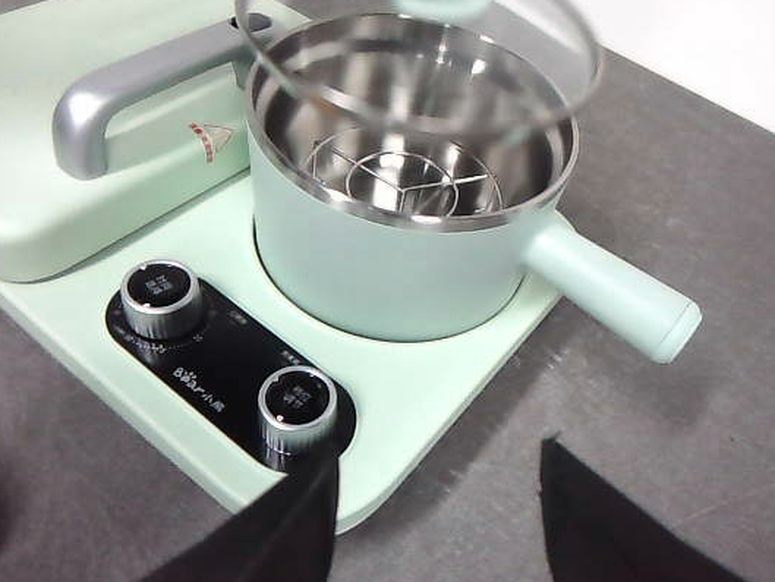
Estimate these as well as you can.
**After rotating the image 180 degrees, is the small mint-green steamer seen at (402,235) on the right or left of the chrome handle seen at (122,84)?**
Left

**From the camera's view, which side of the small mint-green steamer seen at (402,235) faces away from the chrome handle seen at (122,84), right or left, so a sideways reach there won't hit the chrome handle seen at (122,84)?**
Right

